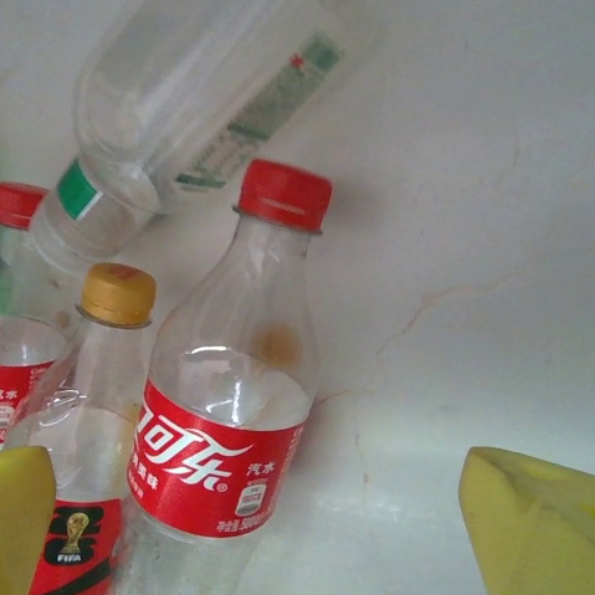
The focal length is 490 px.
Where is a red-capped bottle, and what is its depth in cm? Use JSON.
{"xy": [229, 422], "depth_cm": 15.8}
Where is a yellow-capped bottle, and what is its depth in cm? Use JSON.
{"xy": [98, 410], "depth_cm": 20.7}
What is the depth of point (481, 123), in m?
0.160
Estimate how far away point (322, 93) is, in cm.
18.8
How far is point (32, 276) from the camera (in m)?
0.254
